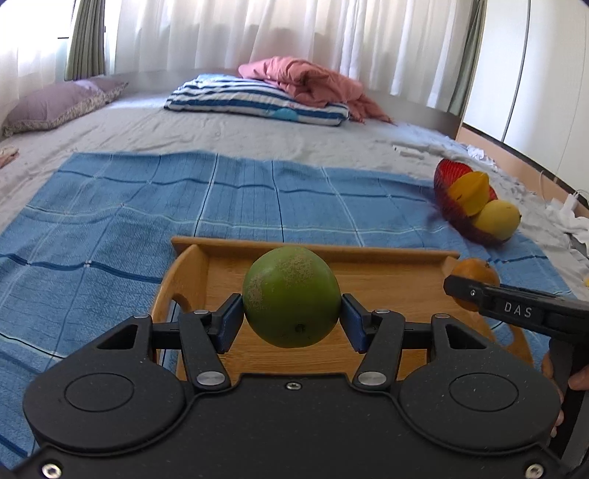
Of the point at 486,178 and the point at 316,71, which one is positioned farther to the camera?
the point at 316,71

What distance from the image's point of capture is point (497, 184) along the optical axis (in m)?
0.818

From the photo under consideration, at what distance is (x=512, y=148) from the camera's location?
3.433 ft

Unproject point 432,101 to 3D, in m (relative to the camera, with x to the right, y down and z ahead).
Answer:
(0.920, -0.862, 1.506)

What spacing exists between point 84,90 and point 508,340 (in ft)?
5.155

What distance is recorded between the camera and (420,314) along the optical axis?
268 mm

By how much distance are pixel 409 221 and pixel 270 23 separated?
1.364m

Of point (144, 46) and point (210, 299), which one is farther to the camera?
point (144, 46)

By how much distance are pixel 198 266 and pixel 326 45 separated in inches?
60.30

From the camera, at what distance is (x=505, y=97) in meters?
1.031

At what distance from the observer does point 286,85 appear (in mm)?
950

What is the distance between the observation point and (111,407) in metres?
0.041

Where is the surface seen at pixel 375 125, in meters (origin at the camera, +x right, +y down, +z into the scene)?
(0.389, -0.510, 1.204)

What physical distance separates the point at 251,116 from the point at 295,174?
54.5 centimetres

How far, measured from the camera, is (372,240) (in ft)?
1.260

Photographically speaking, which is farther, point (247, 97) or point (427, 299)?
point (247, 97)

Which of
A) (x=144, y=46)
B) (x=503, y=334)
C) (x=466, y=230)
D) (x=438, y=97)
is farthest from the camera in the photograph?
(x=438, y=97)

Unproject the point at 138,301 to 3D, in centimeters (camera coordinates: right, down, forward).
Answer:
(-14.7, 6.5, 22.5)

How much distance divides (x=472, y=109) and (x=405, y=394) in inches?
72.61

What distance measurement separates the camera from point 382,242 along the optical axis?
38.4 centimetres

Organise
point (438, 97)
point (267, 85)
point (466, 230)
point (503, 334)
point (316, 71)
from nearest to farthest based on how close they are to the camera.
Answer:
point (503, 334) → point (466, 230) → point (316, 71) → point (267, 85) → point (438, 97)

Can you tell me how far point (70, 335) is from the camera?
17.2cm

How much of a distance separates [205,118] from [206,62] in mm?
692
